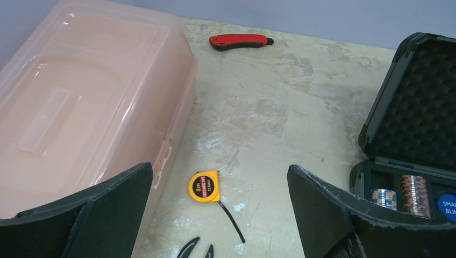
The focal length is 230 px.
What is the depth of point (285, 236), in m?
0.411
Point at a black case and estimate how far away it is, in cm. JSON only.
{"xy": [407, 134], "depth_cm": 40.9}
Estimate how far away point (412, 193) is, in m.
0.381
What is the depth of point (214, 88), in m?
0.533
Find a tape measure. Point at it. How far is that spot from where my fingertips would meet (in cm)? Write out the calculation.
Where the fingertips would meet: at (219, 168), depth: about 14.8 cm
Tape measure: at (203, 185), depth: about 42.5 cm
Ahead = object depth - fingertip depth = 42.5 - 14.8 = 27.7 cm
Right of the fingertips: about -4.3 cm
Down from the fingertips: about 7.6 cm
Total distance = sqrt(ahead^2 + right^2 + down^2) = sqrt(27.7^2 + (-4.3)^2 + 7.6^2) = 29.0 cm
